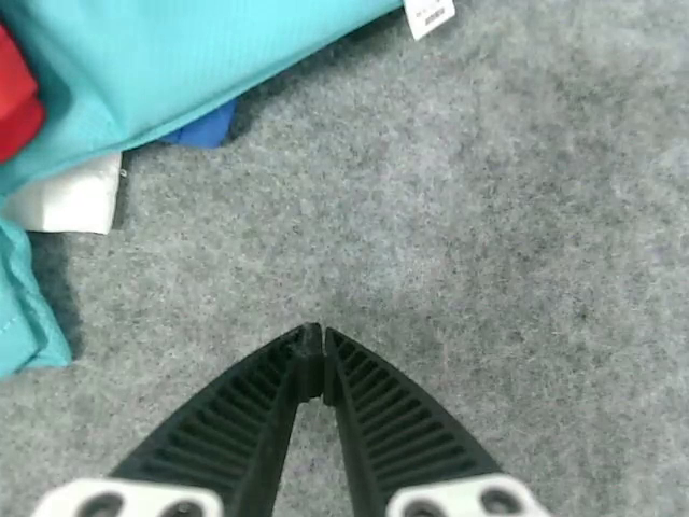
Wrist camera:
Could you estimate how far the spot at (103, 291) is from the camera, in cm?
The estimated depth of the spot at (103, 291) from the camera is 13.5 centimetres.
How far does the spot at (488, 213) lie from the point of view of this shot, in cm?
Along the camera's viewing axis, the spot at (488, 213) is 14.1 centimetres out.
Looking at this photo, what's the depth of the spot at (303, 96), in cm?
The photo places the spot at (303, 96) at a depth of 14.2 centimetres.
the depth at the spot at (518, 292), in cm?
The depth of the spot at (518, 292) is 14.0 centimetres.
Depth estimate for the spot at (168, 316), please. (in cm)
The spot at (168, 316) has a depth from the camera of 13.6 centimetres.
